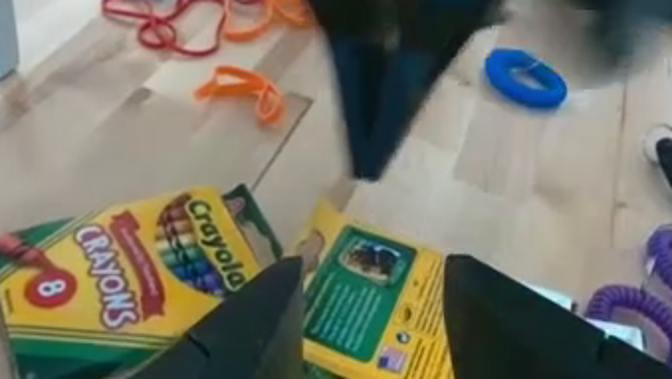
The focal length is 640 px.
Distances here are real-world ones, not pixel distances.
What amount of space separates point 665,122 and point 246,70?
27.8 centimetres

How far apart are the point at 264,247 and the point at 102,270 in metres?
0.069

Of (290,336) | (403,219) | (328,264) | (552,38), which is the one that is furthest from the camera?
(552,38)

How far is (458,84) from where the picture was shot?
410 mm

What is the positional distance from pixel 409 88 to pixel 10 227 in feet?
0.577

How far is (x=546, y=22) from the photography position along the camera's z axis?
49.6 centimetres

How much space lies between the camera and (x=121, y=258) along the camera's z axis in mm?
251

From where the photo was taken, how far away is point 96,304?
23.6 centimetres

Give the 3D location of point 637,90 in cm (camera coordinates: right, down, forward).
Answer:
(21.1, -7.0, 45.1)

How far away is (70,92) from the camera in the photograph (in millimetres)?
333

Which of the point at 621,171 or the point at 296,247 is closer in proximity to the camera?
the point at 296,247

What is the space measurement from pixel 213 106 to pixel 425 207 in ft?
0.415

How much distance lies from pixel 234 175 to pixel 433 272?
110 mm

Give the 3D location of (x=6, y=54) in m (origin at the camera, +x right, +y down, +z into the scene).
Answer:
(-0.169, -0.069, 0.322)

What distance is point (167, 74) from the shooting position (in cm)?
36.0

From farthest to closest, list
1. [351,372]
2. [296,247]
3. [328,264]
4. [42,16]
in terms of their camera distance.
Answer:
[42,16]
[296,247]
[328,264]
[351,372]

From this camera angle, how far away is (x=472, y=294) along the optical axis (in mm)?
93

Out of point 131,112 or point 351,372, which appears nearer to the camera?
point 351,372

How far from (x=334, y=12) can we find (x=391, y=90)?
0.111ft

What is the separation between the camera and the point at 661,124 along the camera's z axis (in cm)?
42.5

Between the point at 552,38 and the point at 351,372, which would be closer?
the point at 351,372

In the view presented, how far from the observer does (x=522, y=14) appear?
1.635 feet

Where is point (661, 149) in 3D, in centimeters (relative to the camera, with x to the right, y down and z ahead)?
(19.4, -2.4, 38.5)
